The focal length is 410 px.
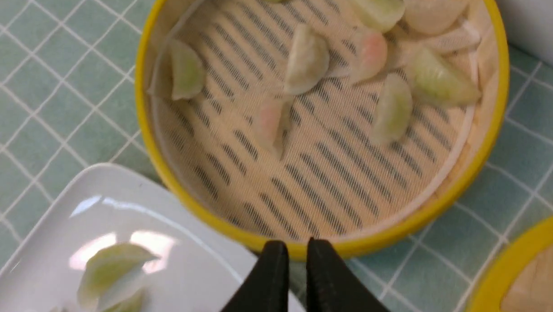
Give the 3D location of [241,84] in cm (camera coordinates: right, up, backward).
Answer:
(-2.7, 5.7, -32.4)

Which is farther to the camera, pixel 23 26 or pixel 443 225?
pixel 23 26

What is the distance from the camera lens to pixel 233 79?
1.071ft

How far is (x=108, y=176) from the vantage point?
323 mm

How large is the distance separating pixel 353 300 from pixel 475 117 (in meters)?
0.239

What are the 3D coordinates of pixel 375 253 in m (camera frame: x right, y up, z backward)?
(0.072, -0.071, -0.297)

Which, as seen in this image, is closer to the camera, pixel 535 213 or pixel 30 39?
pixel 535 213

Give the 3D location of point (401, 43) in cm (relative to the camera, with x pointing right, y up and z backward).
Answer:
(9.4, 8.4, -31.0)

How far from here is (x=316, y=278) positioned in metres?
0.093

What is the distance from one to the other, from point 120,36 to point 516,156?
0.353 meters

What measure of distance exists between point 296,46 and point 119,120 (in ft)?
0.552

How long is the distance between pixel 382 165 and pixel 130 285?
8.11 inches

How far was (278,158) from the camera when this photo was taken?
0.302m

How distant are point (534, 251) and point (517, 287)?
28mm

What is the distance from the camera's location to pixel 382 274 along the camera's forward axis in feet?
0.959

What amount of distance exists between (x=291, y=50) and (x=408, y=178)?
127 millimetres

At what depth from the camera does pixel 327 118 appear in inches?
12.10

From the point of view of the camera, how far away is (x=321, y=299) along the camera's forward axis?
0.086 metres

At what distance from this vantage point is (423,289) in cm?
28.6

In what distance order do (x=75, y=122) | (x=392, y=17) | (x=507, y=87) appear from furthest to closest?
(x=75, y=122), (x=392, y=17), (x=507, y=87)

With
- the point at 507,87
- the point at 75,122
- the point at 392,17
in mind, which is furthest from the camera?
the point at 75,122

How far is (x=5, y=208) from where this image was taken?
1.142 ft

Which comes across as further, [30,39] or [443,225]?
[30,39]
